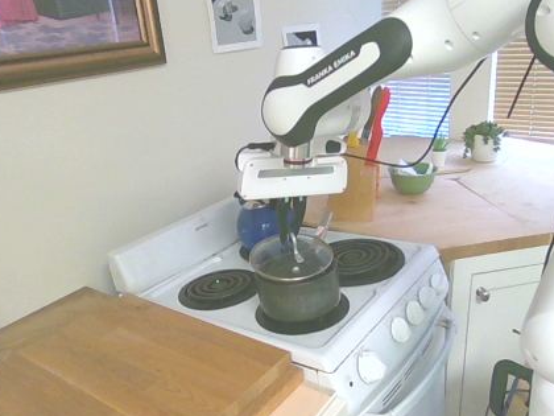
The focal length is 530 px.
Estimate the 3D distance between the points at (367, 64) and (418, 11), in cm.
8.2
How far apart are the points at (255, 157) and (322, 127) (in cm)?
18.0
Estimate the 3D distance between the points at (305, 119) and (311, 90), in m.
0.040
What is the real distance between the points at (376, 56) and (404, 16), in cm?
5.4
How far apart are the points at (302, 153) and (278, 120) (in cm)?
14.9
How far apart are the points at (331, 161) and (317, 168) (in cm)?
2.9
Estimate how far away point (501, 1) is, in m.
0.561
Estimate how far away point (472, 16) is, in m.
0.582
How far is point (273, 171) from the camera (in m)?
0.918
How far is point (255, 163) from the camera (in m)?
0.899
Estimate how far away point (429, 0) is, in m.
0.616
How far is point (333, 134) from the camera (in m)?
0.795
